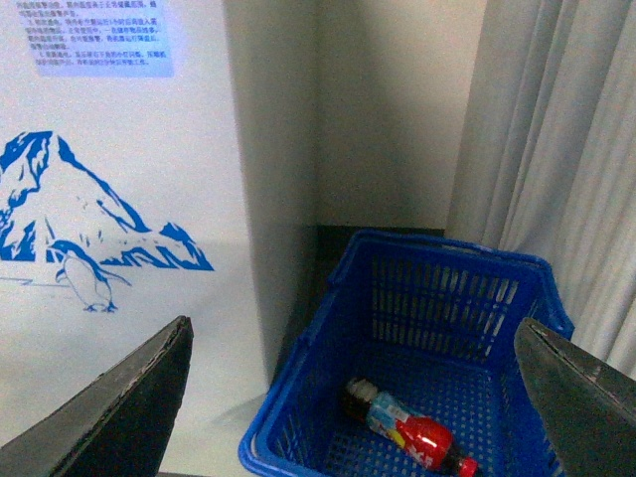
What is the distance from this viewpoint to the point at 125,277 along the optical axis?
36.6 centimetres

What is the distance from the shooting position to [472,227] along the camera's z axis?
2.657ft

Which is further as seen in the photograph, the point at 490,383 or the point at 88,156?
the point at 490,383

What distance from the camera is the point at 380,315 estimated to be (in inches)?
29.43

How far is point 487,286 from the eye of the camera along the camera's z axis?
25.42 inches

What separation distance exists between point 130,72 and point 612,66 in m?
0.438

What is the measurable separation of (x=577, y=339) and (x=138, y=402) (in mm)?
520

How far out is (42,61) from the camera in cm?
26.6

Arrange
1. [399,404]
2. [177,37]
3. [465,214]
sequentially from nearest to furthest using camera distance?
[177,37]
[399,404]
[465,214]

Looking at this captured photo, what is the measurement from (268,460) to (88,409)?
1.172 ft

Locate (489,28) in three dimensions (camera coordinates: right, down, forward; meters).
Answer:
(0.280, -0.352, 0.642)

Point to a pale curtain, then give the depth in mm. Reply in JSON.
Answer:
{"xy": [556, 129], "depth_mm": 471}

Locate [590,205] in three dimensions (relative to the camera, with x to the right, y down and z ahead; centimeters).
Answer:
(30.0, -4.2, 43.2)

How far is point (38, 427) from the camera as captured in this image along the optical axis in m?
0.064

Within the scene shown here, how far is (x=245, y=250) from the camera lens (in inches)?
13.75

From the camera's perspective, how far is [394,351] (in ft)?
2.460

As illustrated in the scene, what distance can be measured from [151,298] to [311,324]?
0.218 meters

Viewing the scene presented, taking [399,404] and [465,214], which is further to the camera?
[465,214]
